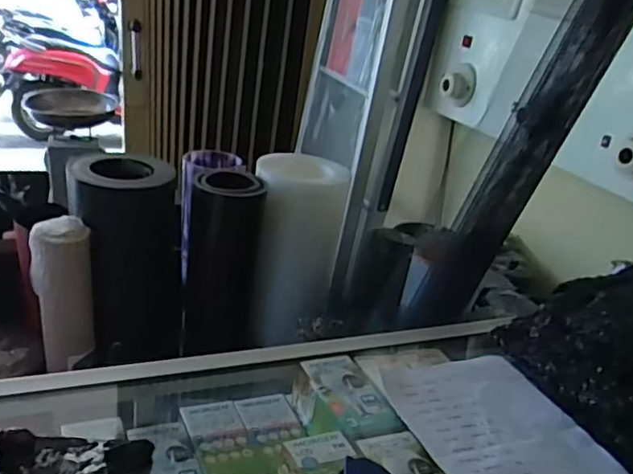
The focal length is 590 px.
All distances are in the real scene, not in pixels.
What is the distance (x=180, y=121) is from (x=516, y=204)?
1.86 m

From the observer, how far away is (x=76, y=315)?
1.26 m

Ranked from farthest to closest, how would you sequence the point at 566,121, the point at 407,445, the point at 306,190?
the point at 306,190 > the point at 566,121 > the point at 407,445

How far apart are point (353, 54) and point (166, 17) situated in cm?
80.1

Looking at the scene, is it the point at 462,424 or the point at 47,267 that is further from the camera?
the point at 47,267

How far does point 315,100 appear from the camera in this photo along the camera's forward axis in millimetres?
2206

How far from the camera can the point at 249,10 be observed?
2.49 m

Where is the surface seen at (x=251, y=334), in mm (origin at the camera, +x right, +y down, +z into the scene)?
(-175, 260, 1499)

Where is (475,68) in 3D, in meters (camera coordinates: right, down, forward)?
(0.401, -0.421, 1.682)

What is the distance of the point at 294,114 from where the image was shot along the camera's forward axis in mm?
2705

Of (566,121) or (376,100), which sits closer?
(566,121)

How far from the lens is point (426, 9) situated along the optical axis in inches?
70.99

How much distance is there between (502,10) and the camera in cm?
159.6

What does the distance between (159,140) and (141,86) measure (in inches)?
9.05

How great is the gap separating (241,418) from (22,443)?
28.7 cm

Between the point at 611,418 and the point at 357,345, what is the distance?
26.5cm

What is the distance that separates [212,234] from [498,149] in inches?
26.97

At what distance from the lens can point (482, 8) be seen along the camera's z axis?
5.444ft

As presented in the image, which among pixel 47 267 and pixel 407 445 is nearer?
pixel 407 445

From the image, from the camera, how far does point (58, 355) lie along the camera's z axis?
1.24 m

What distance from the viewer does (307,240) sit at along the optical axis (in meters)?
1.55

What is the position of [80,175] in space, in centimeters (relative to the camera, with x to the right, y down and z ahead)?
(-52.2, -13.0, 127.6)

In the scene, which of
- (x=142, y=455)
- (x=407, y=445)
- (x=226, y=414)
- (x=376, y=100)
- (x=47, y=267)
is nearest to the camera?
(x=142, y=455)
